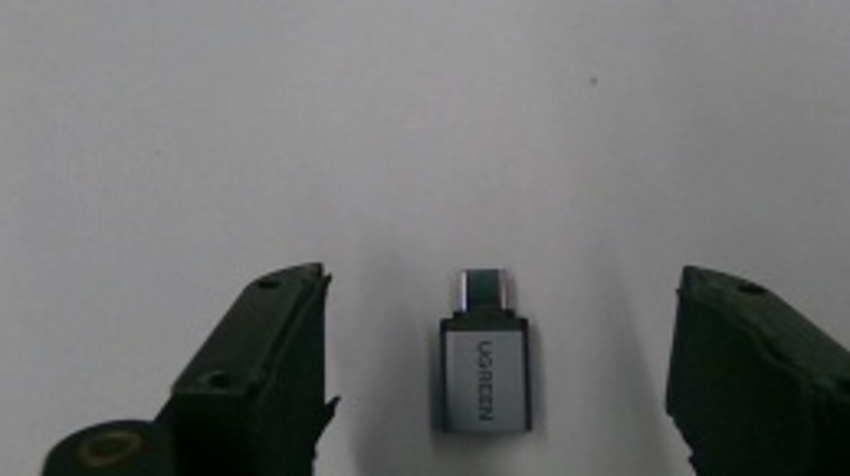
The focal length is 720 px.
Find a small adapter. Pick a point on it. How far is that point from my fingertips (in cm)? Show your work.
Where the fingertips would meet: pixel (485, 304), depth ≈ 11.2 cm
Small adapter: pixel (484, 369), depth ≈ 11.4 cm
Ahead = object depth − fingertip depth = 11.4 − 11.2 = 0.2 cm
Right of the fingertips ≈ 0.0 cm
Down from the fingertips ≈ 1.1 cm
Straight-line distance = √(ahead² + right² + down²) = √(0.2² + 0.0² + 1.1²) = 1.1 cm
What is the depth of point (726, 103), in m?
0.126
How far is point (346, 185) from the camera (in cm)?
12.9
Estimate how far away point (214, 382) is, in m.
0.070
